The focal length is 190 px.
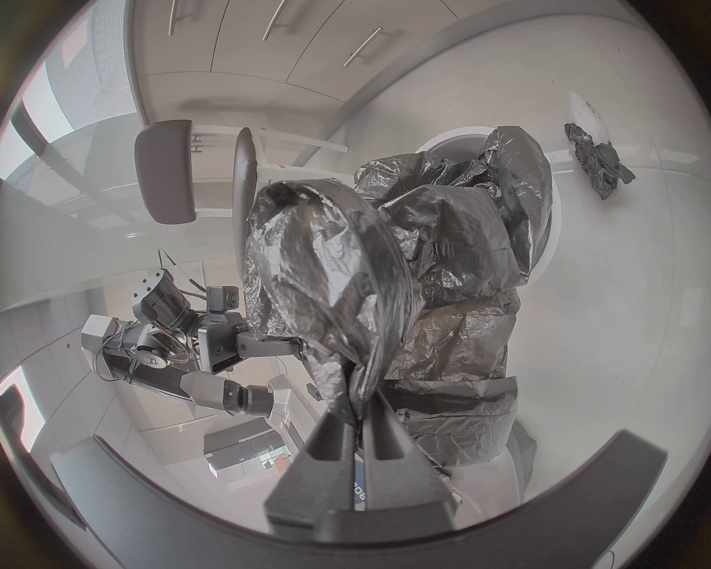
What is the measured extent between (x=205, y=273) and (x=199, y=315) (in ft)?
8.040

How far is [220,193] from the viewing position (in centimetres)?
92.5

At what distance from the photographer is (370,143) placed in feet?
2.013

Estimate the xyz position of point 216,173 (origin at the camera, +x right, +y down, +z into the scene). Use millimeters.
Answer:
(-771, -614, 818)

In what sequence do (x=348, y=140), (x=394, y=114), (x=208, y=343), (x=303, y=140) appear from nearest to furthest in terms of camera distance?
(x=208, y=343) < (x=394, y=114) < (x=303, y=140) < (x=348, y=140)

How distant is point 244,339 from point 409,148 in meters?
0.633

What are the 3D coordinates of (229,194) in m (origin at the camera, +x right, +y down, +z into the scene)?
(-0.767, -0.549, 0.964)

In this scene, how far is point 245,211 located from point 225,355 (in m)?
0.307

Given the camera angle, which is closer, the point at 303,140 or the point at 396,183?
the point at 396,183

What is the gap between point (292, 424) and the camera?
0.370 m

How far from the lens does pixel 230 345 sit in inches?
7.33

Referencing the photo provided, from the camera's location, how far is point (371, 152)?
616mm

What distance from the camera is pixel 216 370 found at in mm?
162

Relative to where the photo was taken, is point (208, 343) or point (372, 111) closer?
point (208, 343)

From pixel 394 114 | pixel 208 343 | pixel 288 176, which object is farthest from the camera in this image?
pixel 394 114

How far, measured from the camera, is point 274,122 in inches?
22.00

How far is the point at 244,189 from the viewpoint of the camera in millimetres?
316

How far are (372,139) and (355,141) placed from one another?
105 millimetres

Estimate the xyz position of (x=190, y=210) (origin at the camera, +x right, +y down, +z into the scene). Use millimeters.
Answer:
(-629, -285, 557)

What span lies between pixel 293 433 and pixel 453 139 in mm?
614

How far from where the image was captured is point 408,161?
193mm

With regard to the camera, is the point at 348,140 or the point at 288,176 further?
the point at 348,140

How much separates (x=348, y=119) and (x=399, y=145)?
0.358 metres
